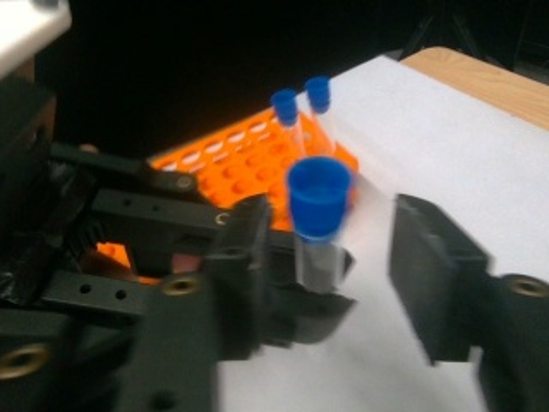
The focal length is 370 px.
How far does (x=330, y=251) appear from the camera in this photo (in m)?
0.11

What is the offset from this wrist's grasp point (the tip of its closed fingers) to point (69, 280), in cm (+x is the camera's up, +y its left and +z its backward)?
(-1.6, 7.6, -0.2)

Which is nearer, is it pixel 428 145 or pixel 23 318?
pixel 23 318

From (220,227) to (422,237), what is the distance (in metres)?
0.07

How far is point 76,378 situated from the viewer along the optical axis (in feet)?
0.20

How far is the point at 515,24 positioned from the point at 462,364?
1438mm

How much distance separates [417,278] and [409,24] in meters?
1.53

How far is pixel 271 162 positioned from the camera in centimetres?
31.1

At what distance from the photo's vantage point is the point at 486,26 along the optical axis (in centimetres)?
129.2

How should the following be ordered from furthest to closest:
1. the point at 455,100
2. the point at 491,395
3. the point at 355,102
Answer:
the point at 355,102 > the point at 455,100 > the point at 491,395

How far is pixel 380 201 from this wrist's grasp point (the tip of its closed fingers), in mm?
220

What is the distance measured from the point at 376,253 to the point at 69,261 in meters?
0.21

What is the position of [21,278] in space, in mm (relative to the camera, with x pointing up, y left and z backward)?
(-21, 71, -109)

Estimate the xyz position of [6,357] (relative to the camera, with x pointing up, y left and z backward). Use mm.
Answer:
(-22, 40, -57)

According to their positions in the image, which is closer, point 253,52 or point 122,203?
point 122,203

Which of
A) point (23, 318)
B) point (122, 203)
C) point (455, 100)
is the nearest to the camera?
point (23, 318)

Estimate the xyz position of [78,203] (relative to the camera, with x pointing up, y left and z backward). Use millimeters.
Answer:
(1, 66, -129)

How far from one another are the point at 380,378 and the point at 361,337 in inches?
1.09

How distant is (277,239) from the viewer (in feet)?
0.41

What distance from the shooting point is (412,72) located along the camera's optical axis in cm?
44.7

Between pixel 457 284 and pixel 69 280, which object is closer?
pixel 457 284

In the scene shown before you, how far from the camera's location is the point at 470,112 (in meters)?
0.37

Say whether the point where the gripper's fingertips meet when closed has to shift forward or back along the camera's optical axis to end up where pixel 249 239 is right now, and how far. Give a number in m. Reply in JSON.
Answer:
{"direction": "back", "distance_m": 0.033}

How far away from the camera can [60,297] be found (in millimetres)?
110

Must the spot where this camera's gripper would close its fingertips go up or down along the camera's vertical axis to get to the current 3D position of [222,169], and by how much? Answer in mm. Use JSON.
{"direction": "up", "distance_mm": 38}

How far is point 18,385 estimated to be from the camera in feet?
0.17
